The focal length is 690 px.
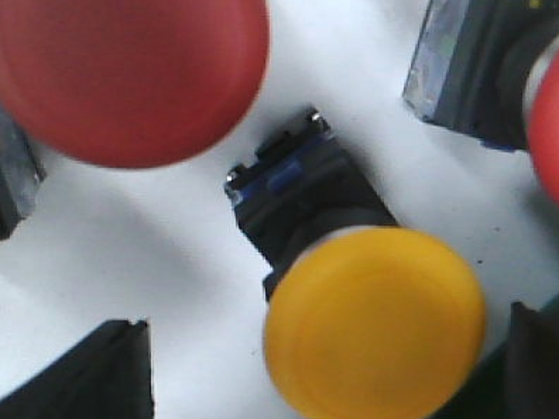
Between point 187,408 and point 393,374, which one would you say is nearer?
point 393,374

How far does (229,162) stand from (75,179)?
0.04m

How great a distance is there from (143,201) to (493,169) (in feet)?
0.31

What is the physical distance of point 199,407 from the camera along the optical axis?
20.5 centimetres

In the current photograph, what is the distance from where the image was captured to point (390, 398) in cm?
11.8

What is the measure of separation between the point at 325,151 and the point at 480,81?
36mm

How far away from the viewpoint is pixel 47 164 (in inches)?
6.84

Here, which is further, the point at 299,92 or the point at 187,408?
the point at 187,408

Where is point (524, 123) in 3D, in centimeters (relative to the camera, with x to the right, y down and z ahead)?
(4.3, -1.5, 11.9)

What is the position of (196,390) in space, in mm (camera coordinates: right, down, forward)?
(-24, 52, 203)

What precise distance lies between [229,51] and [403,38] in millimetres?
90

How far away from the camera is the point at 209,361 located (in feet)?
0.66

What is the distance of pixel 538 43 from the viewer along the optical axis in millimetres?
122

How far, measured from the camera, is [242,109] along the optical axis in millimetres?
99

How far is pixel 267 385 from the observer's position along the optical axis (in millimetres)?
205

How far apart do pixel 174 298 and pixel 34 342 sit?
38mm

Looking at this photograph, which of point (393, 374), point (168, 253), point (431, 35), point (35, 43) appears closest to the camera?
point (35, 43)

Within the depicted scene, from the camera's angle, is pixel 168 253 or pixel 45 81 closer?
pixel 45 81

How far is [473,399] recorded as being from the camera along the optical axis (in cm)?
14.0

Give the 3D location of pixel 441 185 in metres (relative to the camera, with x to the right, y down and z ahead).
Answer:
(0.045, -0.007, 0.189)

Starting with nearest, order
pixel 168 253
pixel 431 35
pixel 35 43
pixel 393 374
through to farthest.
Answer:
pixel 35 43 → pixel 393 374 → pixel 431 35 → pixel 168 253

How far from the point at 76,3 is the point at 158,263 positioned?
10.5 centimetres

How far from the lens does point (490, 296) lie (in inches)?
8.01
